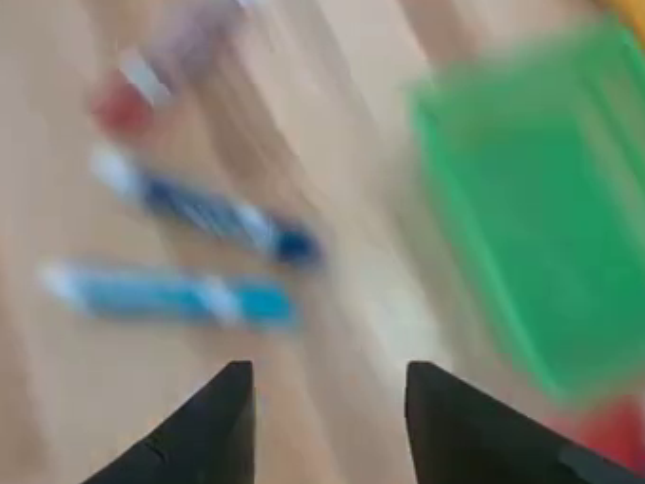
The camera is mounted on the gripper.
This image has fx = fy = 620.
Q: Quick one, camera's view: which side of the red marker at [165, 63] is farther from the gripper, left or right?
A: Left
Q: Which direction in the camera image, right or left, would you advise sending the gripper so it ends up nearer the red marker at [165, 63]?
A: Left
